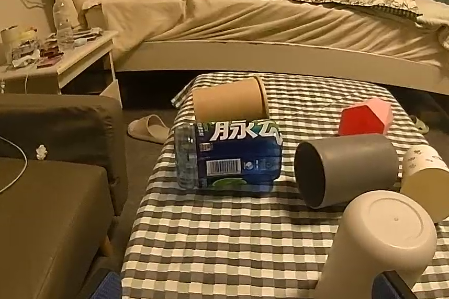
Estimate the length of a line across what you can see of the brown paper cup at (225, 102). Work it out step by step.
Real span: about 8.5 cm
Opposite edges: (193, 108), (264, 96)
Apparent span = sqrt((264 - 193)^2 + (108 - 96)^2) = 72 px
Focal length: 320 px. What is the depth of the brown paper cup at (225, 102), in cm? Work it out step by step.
Distance = focal length * real span / apparent span = 320 * 8.5 / 72 = 37.8 cm
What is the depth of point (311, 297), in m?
0.253
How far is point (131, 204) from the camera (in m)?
1.055
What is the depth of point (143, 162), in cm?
123.2
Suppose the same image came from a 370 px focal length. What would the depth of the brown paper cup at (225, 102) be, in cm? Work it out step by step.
Distance = focal length * real span / apparent span = 370 * 8.5 / 72 = 43.7 cm
